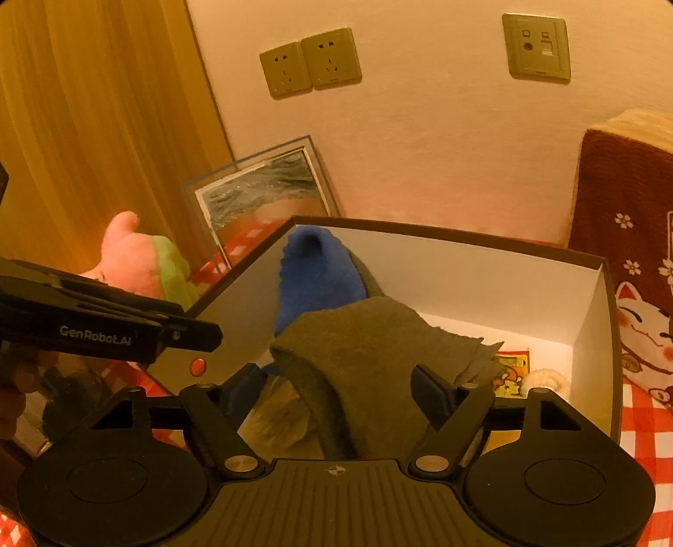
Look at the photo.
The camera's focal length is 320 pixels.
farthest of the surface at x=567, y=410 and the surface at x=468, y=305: The surface at x=468, y=305.
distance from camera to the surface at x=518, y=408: 0.079m.
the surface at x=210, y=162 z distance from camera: 0.567m.
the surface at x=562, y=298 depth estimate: 0.252m.
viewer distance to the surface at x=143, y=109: 0.419m.
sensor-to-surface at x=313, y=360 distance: 0.174m.
